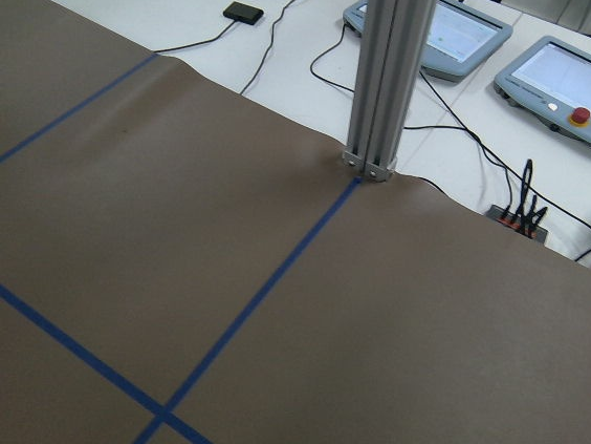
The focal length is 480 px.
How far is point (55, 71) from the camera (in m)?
0.686
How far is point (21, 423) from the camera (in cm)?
44.1
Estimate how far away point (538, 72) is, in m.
0.886
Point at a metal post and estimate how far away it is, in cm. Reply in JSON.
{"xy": [385, 85], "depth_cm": 52.0}
